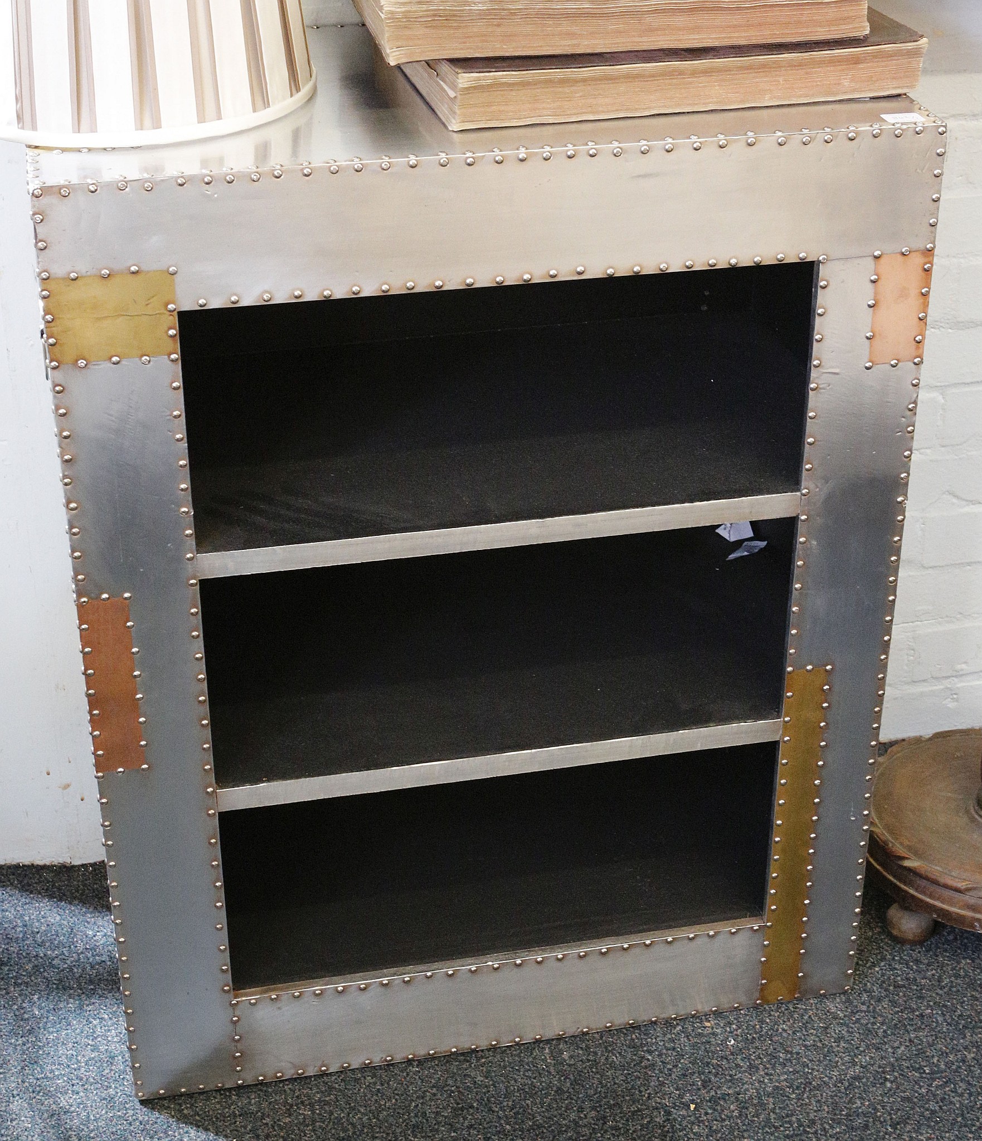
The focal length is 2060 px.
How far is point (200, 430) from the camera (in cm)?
203.0
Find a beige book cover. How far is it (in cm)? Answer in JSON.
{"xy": [667, 79], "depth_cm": 177.7}
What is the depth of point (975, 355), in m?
2.396
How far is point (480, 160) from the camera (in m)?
1.731
